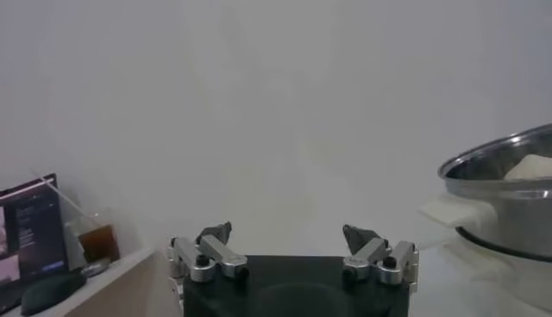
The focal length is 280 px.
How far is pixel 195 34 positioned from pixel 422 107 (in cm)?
54.7

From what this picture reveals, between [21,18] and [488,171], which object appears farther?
[21,18]

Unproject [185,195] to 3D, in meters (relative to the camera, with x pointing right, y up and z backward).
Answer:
(-0.225, -0.086, -0.691)

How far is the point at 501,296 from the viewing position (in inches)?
12.55

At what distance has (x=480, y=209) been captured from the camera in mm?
281

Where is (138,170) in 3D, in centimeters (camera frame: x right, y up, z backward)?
(-34.3, -2.6, -69.8)

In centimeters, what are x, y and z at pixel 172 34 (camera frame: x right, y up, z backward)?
(-25.0, 29.7, -67.0)

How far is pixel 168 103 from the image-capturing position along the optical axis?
2.234 ft

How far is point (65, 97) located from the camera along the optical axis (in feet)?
2.31

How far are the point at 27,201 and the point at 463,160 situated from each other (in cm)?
95.2

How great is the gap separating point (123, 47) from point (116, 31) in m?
0.04

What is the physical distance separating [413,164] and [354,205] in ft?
0.54

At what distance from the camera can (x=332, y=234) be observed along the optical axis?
0.67m

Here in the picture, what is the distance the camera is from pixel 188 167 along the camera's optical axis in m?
0.69

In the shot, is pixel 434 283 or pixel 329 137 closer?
pixel 434 283

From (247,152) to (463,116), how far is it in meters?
0.49

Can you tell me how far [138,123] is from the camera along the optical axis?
691 millimetres

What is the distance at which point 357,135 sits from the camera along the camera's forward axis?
0.65m

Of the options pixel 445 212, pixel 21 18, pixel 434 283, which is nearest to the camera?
pixel 445 212

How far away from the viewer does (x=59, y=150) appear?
2.346 feet

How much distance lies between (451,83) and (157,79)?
676 mm

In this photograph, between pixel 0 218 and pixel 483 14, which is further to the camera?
pixel 0 218

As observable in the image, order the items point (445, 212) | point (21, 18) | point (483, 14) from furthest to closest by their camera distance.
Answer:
1. point (21, 18)
2. point (483, 14)
3. point (445, 212)
